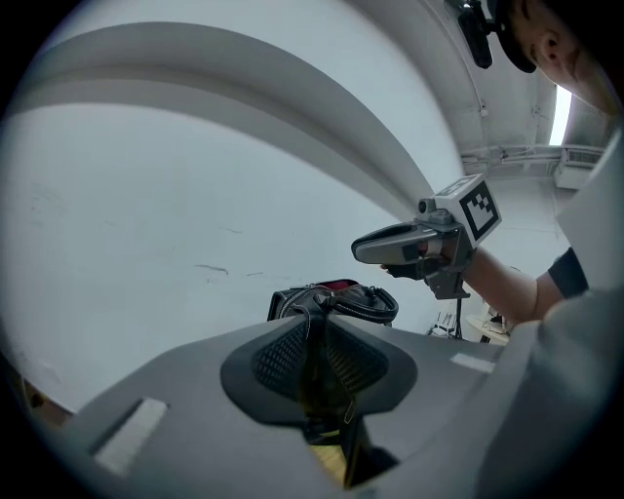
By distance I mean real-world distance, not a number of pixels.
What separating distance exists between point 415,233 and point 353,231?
34.9 centimetres

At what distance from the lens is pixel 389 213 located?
606mm

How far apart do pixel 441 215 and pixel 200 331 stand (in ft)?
1.703

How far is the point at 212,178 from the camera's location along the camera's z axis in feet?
0.887

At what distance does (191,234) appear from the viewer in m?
0.264

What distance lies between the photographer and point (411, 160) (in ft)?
1.357

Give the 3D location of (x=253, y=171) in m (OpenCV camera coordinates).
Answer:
(-0.141, -0.183, 0.315)

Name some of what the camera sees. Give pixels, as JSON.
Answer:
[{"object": "bag", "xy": [333, 298]}]

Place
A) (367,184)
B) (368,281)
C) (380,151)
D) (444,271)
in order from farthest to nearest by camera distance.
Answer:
(368,281) → (367,184) → (380,151) → (444,271)

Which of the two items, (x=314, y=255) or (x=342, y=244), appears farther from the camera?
(x=342, y=244)

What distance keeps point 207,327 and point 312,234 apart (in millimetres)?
376

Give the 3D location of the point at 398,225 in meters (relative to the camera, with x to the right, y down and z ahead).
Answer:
(0.127, -0.033, 0.201)

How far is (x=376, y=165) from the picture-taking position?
0.509 m

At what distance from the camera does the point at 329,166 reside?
419 mm

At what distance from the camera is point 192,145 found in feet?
0.761

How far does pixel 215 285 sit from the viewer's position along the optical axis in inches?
11.88

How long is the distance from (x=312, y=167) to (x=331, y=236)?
216 mm

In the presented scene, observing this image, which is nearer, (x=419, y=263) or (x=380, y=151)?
(x=419, y=263)
